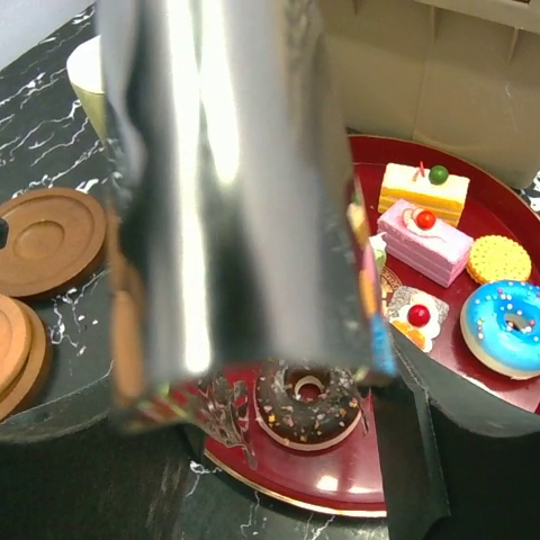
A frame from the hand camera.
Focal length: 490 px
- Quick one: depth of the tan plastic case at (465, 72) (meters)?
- 0.346 meters
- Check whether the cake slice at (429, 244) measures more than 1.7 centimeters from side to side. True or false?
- true
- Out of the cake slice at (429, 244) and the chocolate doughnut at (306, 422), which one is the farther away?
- the cake slice
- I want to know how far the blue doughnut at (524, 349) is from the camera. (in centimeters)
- 30.3 centimeters
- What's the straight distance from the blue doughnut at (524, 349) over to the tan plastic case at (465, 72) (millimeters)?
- 197 millimeters
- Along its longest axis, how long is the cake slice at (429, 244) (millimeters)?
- 69 millimeters
